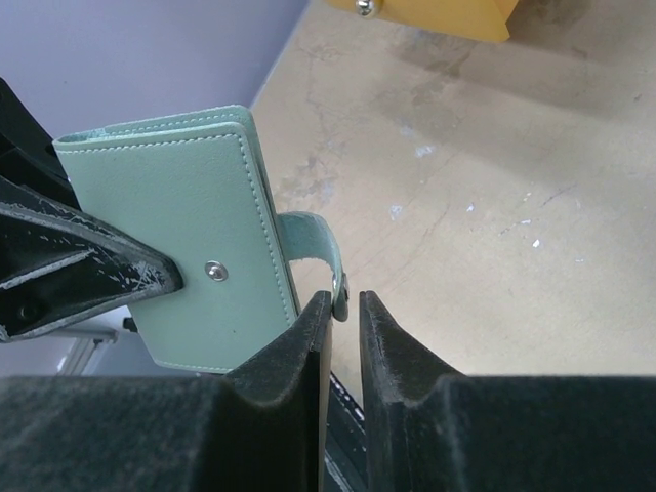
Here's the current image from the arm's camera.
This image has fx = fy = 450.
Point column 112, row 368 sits 80.4 cm from the camera.
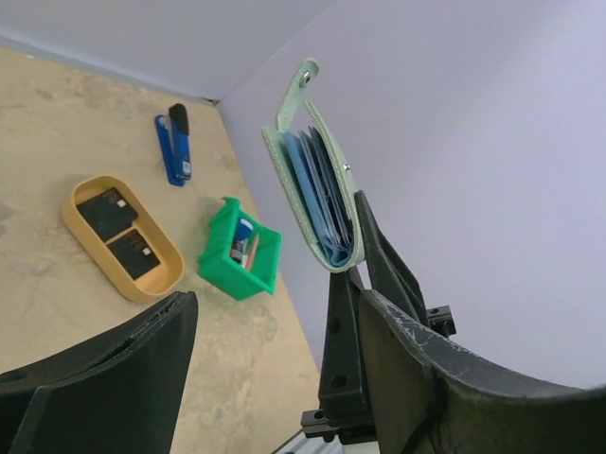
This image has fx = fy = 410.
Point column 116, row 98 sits 71.8 cm from the camera.
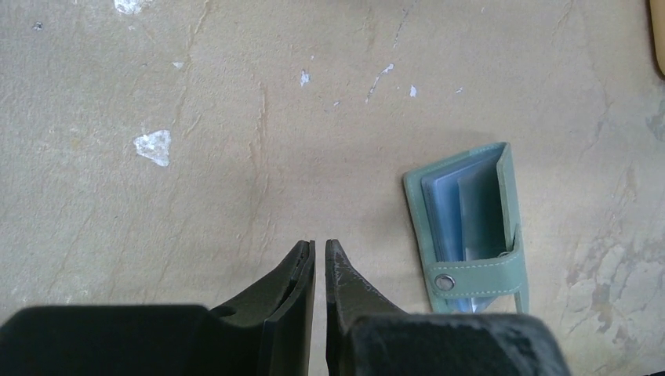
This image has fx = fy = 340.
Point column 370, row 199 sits 20.8 cm from the camera.
